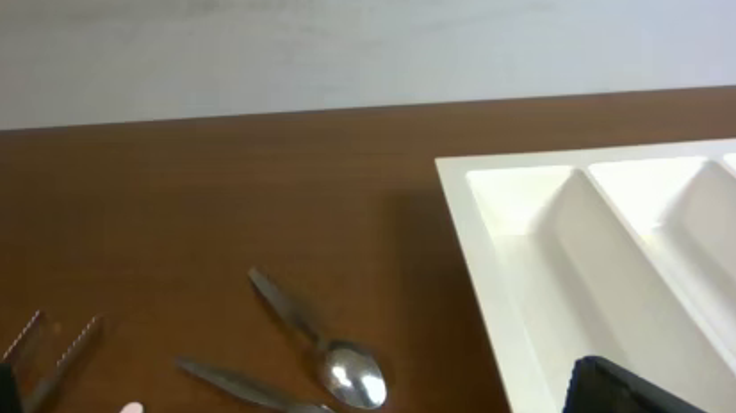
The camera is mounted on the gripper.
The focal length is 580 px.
Q1. What's the distance to pixel (401, 130) from the camera position? Don't use digits.
A1. Twenty-two inches.

Q2. Please estimate how far pixel (662, 326) lies from pixel (57, 9). Don't use digits.
A2. Twenty-three inches.

Q3. Which is farther away in this picture, pixel (676, 358) or pixel (132, 31)?
A3. Pixel (132, 31).

Q4. Which one is farther, camera-wise: pixel (97, 170) or pixel (662, 326)?
A4. Pixel (97, 170).

